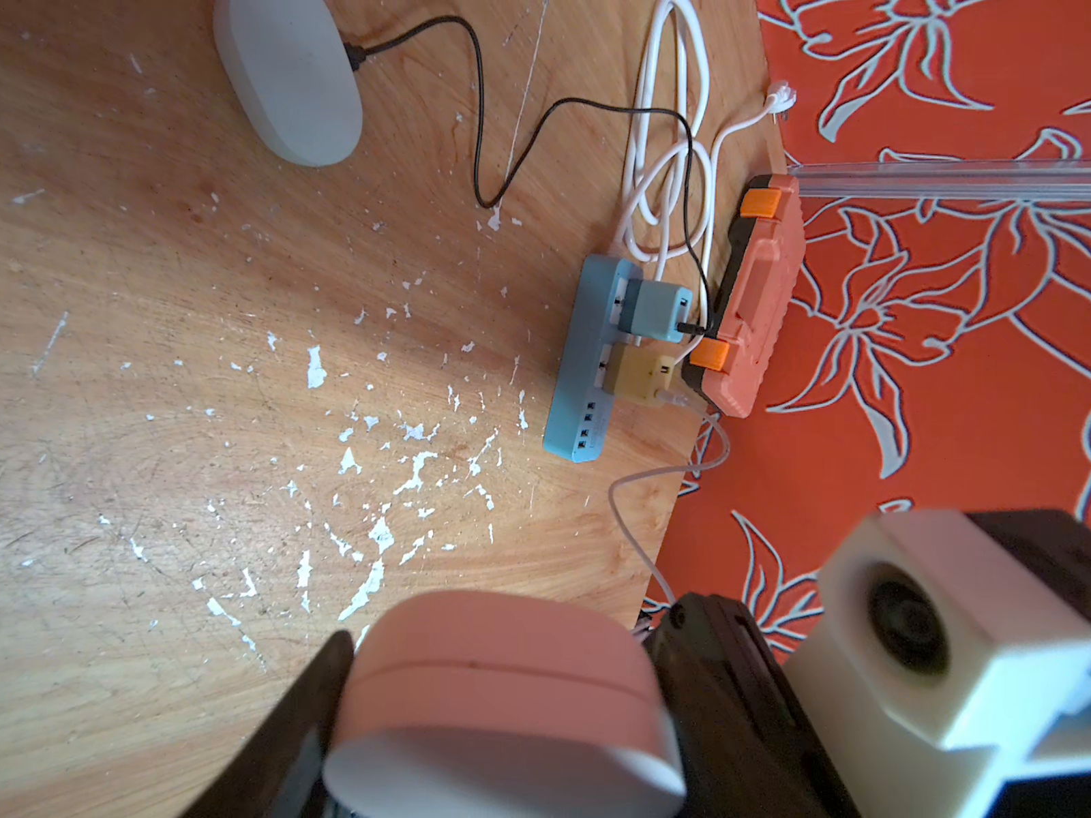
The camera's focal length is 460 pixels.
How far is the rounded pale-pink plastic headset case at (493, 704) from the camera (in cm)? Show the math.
Real size ≈ 5.0 cm
Edge pixels: (340, 704), (663, 704)
Apparent size = 663 - 340 = 323 px
Depth = focal length * real size / apparent size = 460 * 5.0 / 323 = 7.1 cm
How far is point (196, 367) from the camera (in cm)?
18.8
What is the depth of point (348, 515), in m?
0.26
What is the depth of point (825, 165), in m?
0.73
